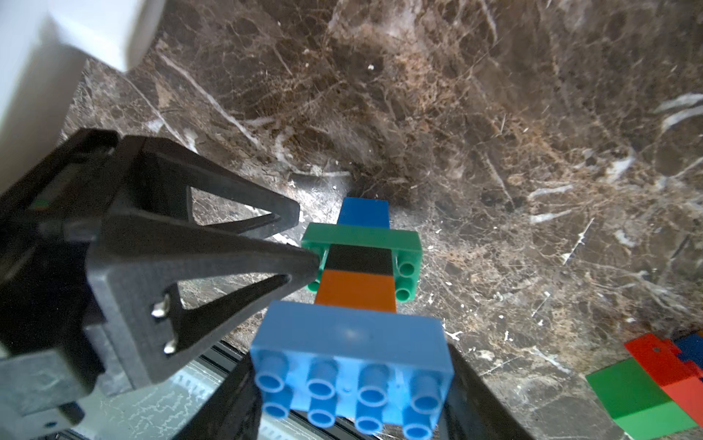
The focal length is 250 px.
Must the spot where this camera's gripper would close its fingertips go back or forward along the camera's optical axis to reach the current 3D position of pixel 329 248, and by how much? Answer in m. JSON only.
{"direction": "forward", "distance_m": 0.029}

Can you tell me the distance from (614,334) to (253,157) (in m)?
0.303

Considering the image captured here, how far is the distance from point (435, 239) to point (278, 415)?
14.1 cm

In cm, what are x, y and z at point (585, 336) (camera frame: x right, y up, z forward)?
(18.6, -8.7, 19.5)

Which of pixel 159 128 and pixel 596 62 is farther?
pixel 159 128

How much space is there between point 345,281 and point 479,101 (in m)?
0.123

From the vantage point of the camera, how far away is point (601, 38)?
0.123 meters

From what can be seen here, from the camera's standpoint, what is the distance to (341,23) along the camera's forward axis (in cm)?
13.9

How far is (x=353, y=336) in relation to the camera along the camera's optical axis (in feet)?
0.270

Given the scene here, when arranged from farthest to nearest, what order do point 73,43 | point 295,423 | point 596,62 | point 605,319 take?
point 295,423 > point 605,319 > point 596,62 > point 73,43

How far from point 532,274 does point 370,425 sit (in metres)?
0.163

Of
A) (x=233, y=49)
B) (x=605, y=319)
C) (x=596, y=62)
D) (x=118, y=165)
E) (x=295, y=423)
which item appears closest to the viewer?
(x=118, y=165)

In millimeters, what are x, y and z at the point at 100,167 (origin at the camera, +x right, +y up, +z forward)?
(-98, 19, 96)

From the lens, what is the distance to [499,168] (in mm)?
156

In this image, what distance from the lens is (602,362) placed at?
20.2 centimetres

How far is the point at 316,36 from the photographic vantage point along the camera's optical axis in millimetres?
144

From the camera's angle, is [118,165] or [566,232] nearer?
[118,165]

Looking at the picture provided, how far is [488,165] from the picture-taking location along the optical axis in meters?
0.156

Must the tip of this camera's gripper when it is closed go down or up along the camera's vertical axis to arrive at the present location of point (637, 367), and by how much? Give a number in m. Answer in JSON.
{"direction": "down", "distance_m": 0.056}

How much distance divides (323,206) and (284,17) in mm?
112

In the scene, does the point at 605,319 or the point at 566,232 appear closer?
the point at 566,232

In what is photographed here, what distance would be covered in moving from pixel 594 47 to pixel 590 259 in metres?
0.123

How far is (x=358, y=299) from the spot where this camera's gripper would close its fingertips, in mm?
21

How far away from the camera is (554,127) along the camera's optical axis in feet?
0.464

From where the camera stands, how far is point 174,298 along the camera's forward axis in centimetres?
9.7

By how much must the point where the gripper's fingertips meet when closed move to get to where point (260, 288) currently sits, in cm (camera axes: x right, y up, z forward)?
(-4.4, 2.0, 2.3)

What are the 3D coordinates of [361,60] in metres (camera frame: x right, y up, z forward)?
(0.006, 0.087, 0.145)
